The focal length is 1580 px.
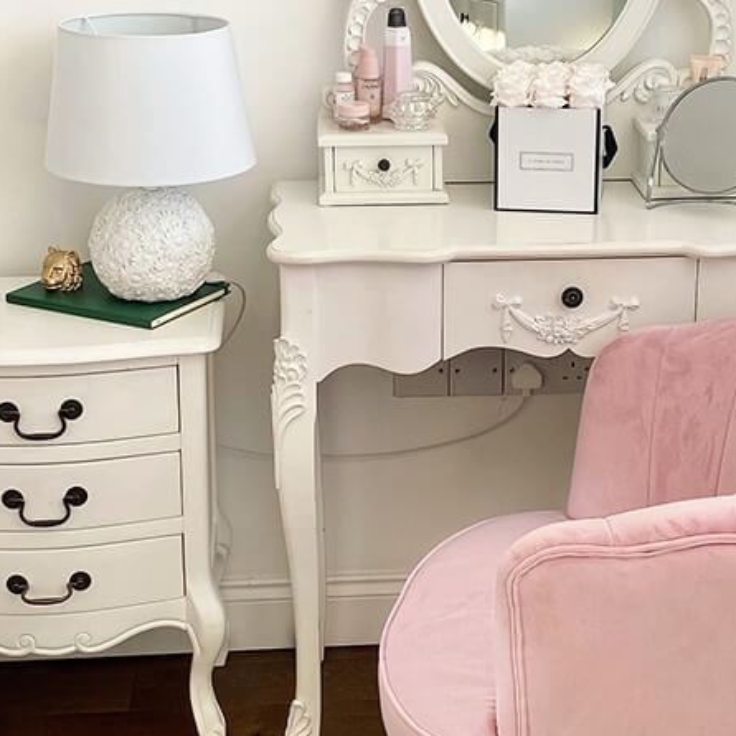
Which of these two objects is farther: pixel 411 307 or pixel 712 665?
pixel 411 307

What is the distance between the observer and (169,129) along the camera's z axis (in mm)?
2165

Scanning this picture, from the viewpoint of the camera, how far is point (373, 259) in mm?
2130

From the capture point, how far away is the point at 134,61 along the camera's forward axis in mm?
2141

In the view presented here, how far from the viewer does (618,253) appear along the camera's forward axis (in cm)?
216

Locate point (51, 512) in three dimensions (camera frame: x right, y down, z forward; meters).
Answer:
(-0.45, 0.21, 2.31)

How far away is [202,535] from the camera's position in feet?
7.75

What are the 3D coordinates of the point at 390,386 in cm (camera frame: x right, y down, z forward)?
(4, 3, 263)

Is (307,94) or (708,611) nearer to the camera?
(708,611)

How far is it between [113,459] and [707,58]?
1054 mm

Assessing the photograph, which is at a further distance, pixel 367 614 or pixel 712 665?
pixel 367 614

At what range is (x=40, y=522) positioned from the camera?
2.31 meters

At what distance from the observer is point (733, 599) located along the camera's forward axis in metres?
1.55

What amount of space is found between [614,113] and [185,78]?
71 cm

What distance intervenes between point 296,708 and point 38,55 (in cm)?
107

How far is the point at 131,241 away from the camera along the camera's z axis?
2.28 m

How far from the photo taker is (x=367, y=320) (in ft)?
7.15

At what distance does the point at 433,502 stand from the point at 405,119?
711 mm

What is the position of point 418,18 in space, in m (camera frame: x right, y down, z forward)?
(0.08, -0.54, 2.45)

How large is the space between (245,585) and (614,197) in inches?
36.8

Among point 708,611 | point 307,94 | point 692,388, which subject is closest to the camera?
point 708,611

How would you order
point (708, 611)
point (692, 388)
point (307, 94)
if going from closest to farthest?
1. point (708, 611)
2. point (692, 388)
3. point (307, 94)

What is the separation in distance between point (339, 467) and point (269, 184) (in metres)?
0.50
